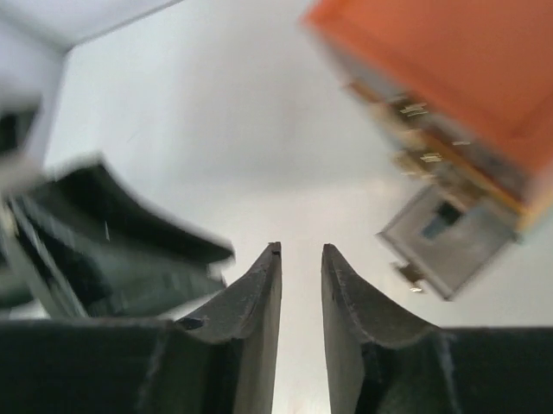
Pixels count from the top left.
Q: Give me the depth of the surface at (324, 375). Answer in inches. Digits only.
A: 15.1
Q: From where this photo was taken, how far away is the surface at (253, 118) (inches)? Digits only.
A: 20.0
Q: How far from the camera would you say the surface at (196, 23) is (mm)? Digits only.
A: 618
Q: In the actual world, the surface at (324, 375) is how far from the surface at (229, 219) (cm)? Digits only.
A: 22.4
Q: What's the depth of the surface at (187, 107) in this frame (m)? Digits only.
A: 0.585
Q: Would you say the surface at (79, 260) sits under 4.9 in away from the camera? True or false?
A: false
